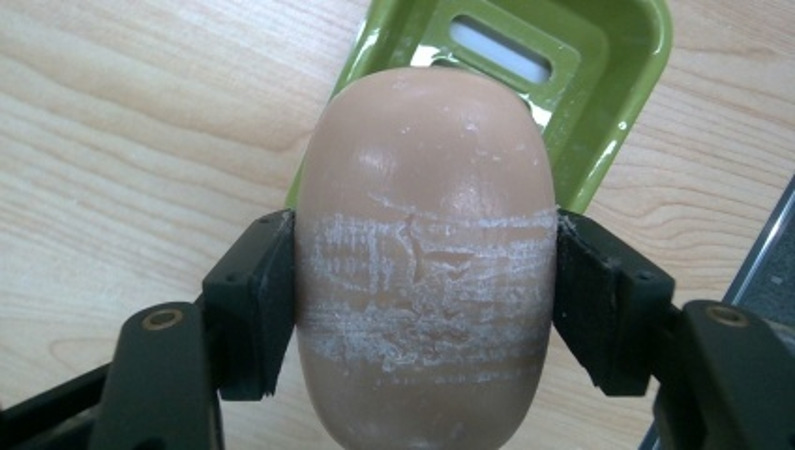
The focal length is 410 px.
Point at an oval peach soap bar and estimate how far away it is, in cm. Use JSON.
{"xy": [426, 214], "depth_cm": 7.5}
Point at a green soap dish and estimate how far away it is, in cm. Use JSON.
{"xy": [574, 51], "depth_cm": 14.8}
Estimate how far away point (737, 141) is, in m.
0.171
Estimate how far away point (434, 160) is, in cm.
7.5
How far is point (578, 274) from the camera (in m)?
0.083
